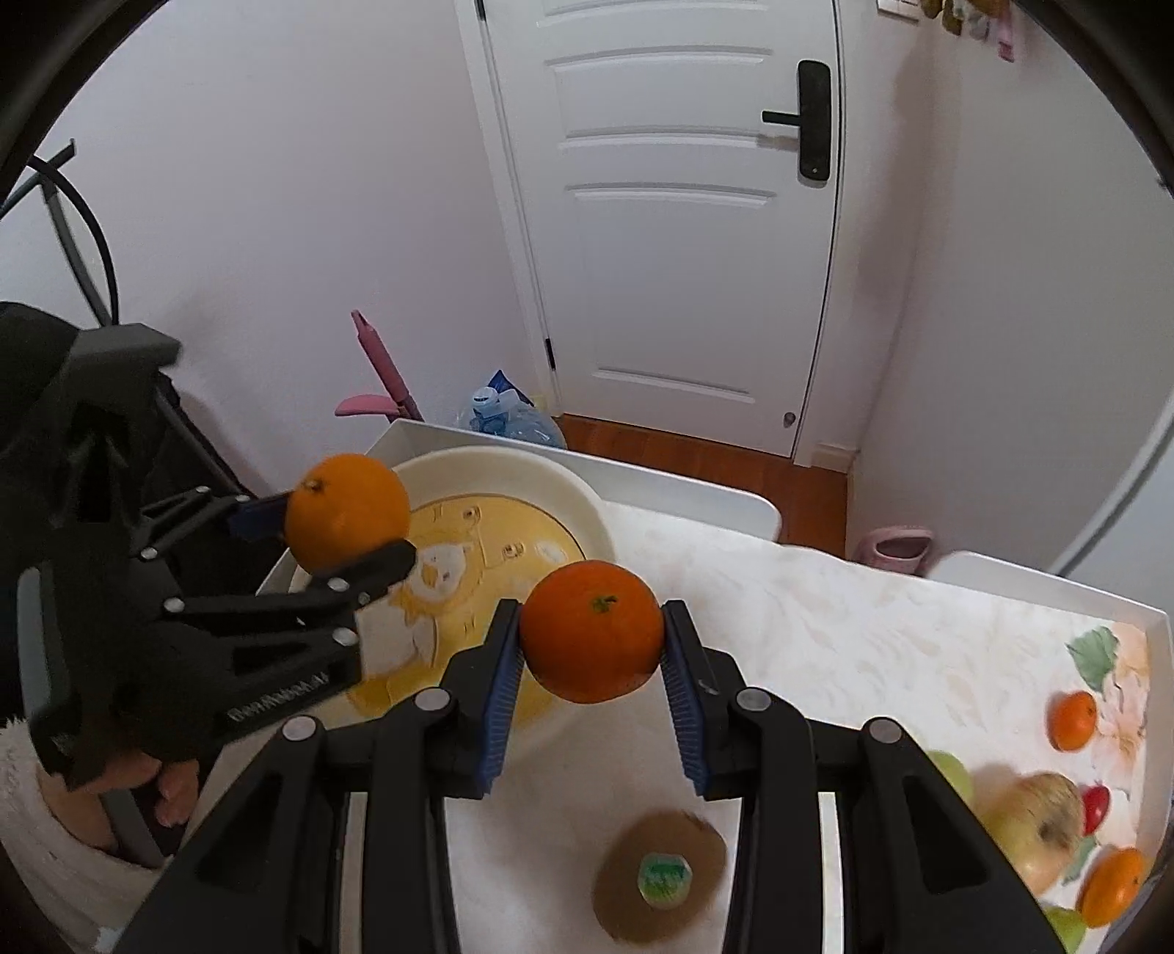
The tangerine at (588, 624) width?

Approx. 1.4 inches

